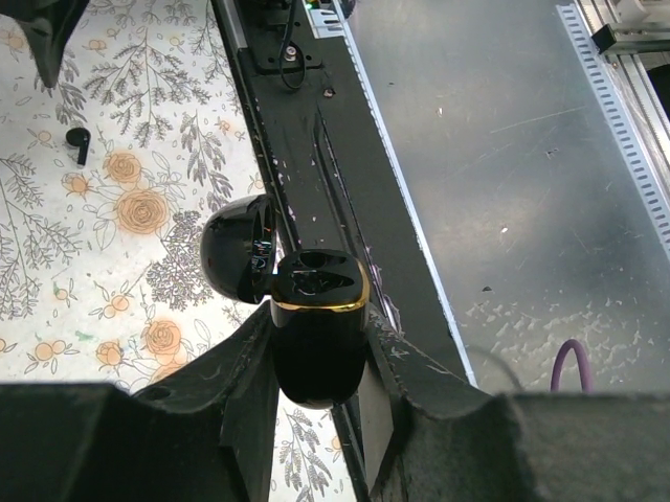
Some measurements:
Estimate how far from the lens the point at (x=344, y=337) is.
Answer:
9.6 cm.
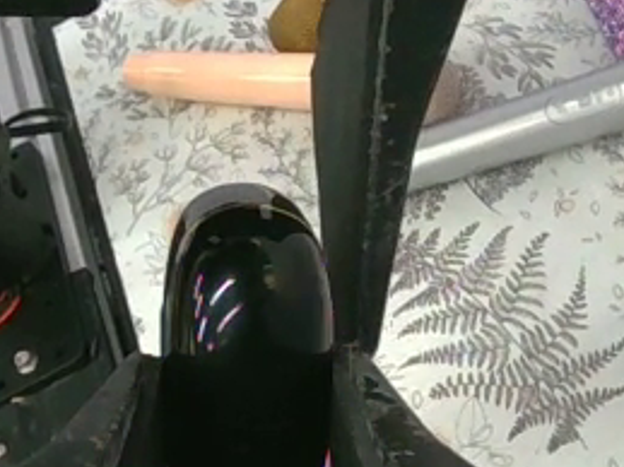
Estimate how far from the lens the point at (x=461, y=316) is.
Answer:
53.0 cm.
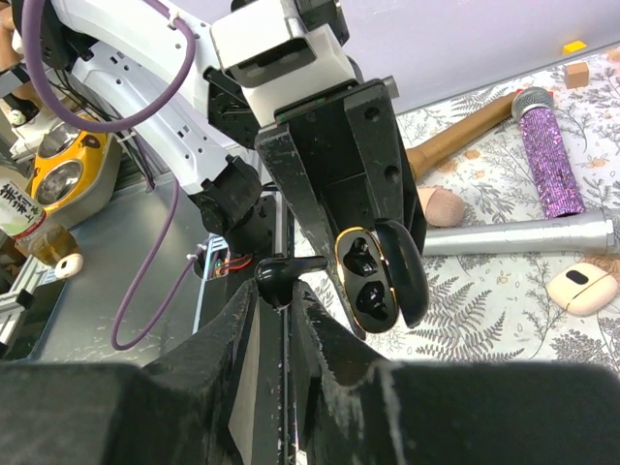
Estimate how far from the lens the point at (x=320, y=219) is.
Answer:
23.4 cm.
